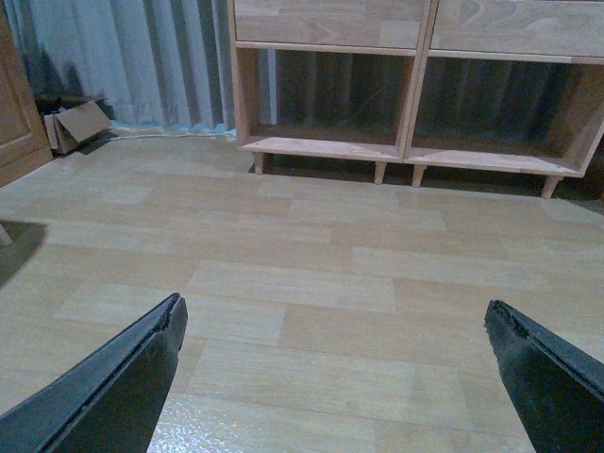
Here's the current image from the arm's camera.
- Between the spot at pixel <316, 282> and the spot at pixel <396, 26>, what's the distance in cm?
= 79.2
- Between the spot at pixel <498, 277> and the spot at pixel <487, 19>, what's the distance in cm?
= 73.8
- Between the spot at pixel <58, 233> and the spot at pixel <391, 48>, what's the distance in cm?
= 112.9
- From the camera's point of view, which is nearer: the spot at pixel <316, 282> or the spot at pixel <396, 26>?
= spot at pixel <316, 282>
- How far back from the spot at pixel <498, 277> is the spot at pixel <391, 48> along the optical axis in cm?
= 19.8
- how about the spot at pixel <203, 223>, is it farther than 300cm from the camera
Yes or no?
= No.
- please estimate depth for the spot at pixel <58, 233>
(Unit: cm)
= 108.2
